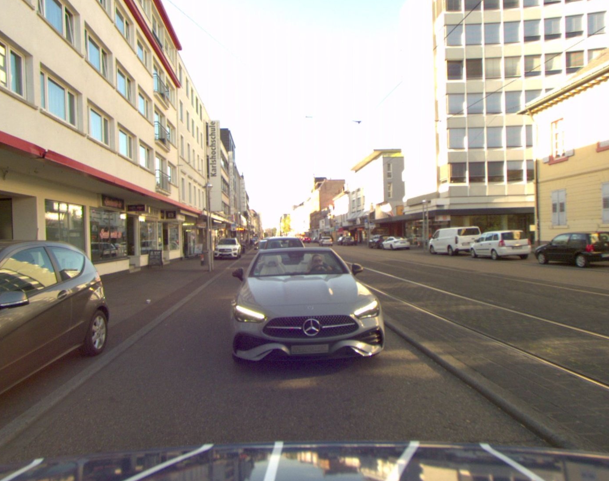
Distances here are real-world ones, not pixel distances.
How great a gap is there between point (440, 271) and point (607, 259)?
20.4 ft

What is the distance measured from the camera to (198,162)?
37067 millimetres

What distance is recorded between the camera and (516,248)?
22019mm

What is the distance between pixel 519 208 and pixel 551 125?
1410 centimetres

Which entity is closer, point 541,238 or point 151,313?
point 151,313

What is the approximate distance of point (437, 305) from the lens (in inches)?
353

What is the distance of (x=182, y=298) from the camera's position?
441 inches

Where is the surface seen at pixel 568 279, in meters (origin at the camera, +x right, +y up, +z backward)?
(8.87, -1.32, -14.17)

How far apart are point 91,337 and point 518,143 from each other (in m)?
41.3

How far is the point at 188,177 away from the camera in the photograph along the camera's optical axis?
3228 cm

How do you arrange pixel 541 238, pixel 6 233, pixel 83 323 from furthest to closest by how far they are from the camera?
1. pixel 541 238
2. pixel 6 233
3. pixel 83 323

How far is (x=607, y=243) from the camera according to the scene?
16505 millimetres

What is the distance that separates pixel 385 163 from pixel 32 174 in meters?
52.9

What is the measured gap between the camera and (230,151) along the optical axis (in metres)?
68.4

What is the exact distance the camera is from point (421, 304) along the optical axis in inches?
361

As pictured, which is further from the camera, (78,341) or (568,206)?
(568,206)

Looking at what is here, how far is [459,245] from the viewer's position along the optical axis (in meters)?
27.5

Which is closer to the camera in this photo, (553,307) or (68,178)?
(553,307)

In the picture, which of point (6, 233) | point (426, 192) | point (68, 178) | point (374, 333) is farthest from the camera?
point (426, 192)

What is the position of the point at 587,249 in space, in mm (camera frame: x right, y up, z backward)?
(11029, -370, -16502)

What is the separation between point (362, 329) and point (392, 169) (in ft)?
185

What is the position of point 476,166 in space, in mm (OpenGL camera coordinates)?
(15822, 6863, -38445)

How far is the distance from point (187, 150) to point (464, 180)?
83.2ft
